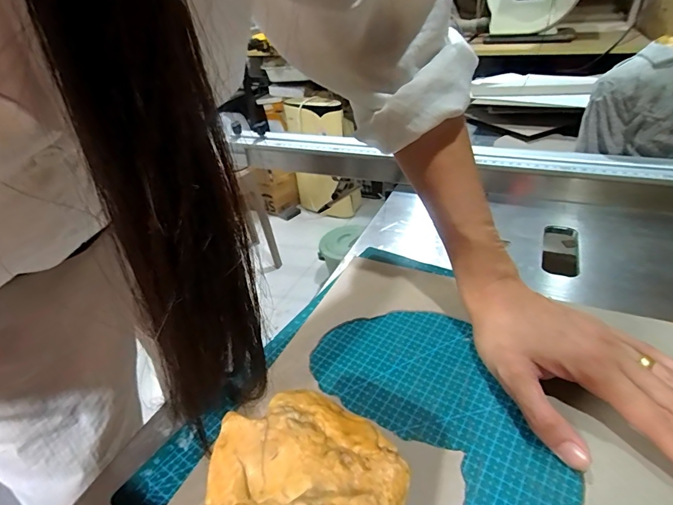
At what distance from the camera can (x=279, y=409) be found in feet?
0.671

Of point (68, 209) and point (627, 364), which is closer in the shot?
point (68, 209)

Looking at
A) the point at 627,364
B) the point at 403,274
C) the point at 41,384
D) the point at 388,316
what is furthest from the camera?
the point at 41,384

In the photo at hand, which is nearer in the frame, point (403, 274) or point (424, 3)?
point (424, 3)

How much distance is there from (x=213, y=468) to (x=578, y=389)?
22.5cm

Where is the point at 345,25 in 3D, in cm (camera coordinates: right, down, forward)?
(0.7, -16.2, 27.9)

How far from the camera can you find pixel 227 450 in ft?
0.622

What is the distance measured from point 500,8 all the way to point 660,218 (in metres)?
1.063

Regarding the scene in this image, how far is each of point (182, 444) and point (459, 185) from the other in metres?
0.269

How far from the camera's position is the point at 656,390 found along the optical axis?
0.762ft

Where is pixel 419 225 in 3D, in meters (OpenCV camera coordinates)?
(0.231, -0.076, 1.081)

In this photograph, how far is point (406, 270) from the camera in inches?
15.22

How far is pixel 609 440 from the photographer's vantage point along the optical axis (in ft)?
0.773

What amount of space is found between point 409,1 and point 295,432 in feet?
0.947

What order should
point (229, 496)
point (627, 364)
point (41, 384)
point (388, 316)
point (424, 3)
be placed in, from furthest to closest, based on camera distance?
point (41, 384), point (388, 316), point (424, 3), point (627, 364), point (229, 496)

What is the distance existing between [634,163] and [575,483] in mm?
401

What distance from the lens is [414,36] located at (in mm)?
290

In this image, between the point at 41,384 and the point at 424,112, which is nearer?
the point at 424,112

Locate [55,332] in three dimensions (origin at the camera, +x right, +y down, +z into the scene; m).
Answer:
(-0.303, 0.086, 0.431)

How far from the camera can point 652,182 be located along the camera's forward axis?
1.427ft

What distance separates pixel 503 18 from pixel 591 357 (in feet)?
4.357

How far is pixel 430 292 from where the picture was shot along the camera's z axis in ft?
1.170

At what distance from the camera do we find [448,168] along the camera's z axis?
1.001ft
